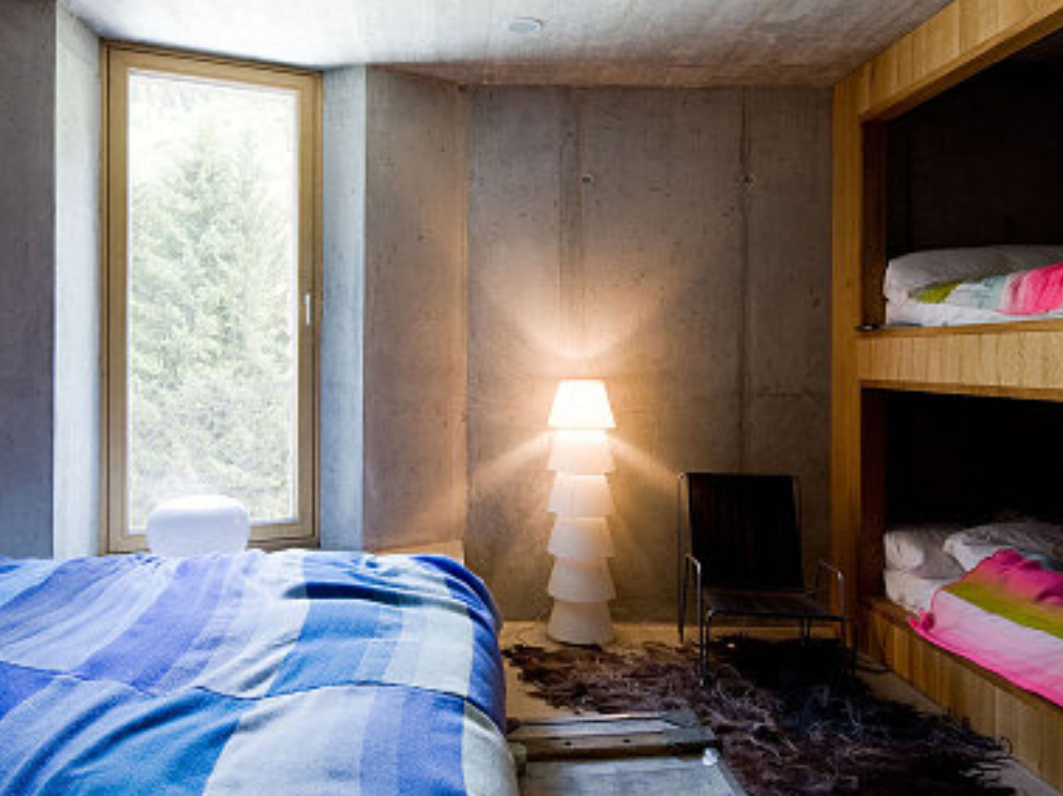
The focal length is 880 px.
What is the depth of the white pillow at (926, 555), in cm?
374.2
